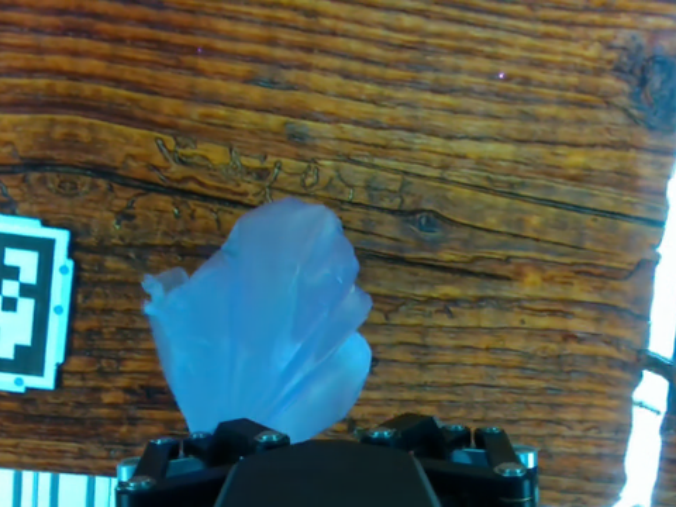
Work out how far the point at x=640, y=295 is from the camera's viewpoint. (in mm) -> Approximately 747 mm
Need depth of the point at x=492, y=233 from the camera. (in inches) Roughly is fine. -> Approximately 29 in
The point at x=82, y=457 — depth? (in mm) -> Approximately 707 mm
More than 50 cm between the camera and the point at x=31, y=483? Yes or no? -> Yes
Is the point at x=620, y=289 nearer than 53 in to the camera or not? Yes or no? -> Yes
